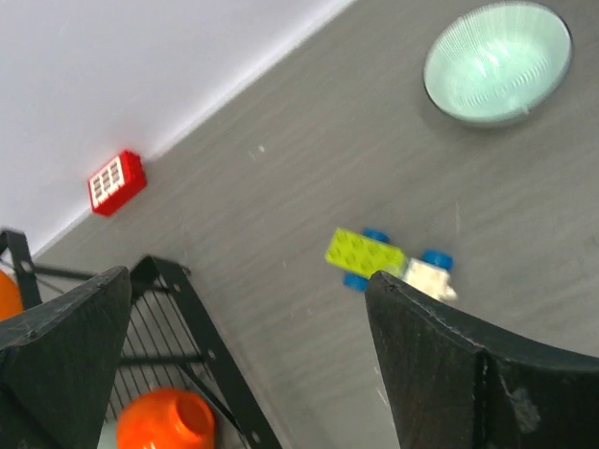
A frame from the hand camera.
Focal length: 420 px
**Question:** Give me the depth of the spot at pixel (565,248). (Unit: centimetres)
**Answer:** 37cm

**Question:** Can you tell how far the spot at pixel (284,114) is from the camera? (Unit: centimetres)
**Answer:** 55cm

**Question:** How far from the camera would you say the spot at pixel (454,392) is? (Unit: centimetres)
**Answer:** 9cm

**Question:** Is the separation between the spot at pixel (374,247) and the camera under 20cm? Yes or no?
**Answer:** No

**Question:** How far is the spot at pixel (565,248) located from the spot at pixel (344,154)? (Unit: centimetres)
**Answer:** 23cm

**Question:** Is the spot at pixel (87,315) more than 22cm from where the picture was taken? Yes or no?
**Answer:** No

